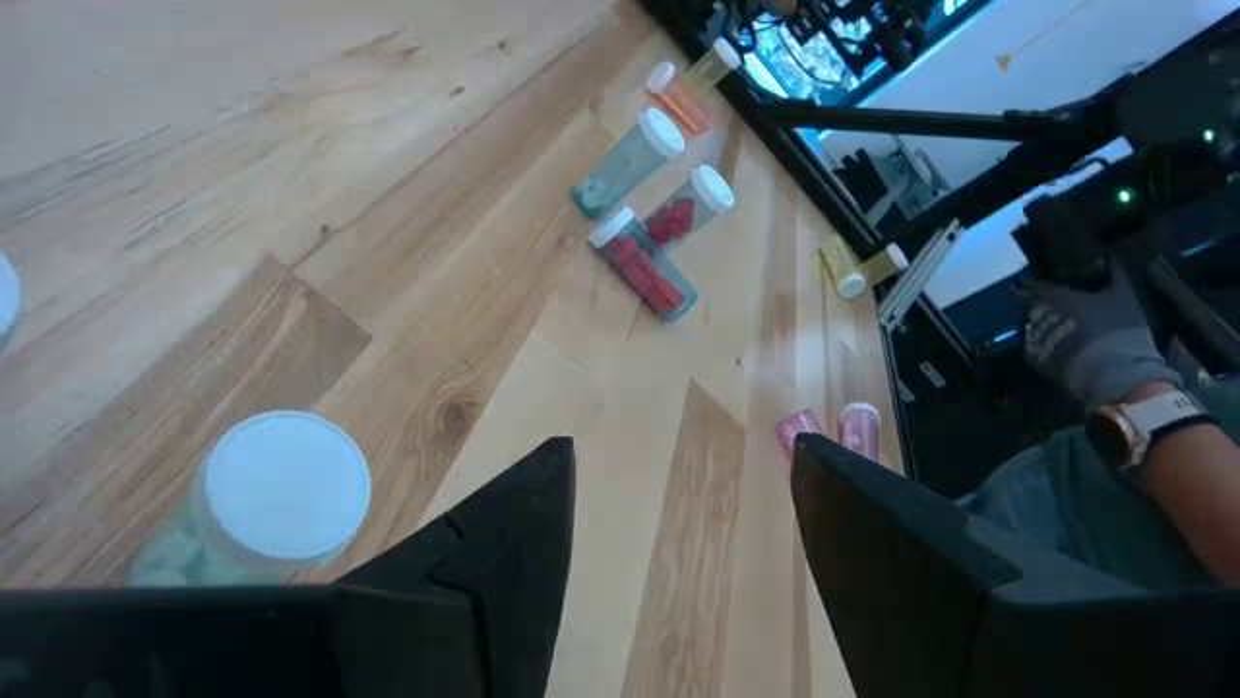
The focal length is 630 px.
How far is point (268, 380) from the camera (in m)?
0.173
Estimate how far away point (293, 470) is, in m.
0.104
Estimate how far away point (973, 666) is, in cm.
6.0
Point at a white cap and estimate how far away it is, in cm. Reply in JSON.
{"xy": [661, 132], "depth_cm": 30.5}
